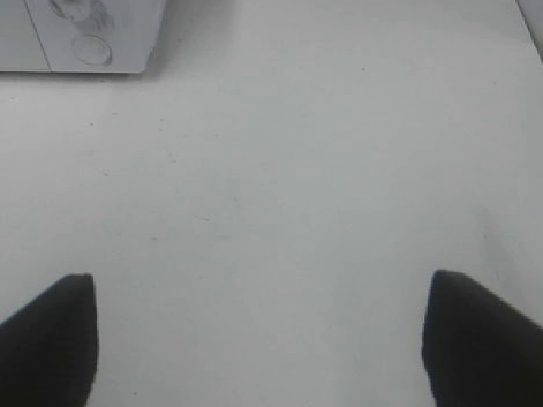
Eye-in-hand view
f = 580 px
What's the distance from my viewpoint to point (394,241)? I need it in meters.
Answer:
roughly 0.462 m
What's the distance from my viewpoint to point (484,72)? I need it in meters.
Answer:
roughly 0.581 m
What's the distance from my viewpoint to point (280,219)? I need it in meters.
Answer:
roughly 0.474 m
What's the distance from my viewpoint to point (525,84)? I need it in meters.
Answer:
roughly 0.569 m
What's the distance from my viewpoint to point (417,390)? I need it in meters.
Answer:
roughly 0.395 m
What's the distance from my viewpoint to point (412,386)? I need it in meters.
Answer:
roughly 0.396 m
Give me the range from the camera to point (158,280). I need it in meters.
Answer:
roughly 0.442 m
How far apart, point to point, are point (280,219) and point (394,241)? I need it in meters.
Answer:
roughly 0.092 m
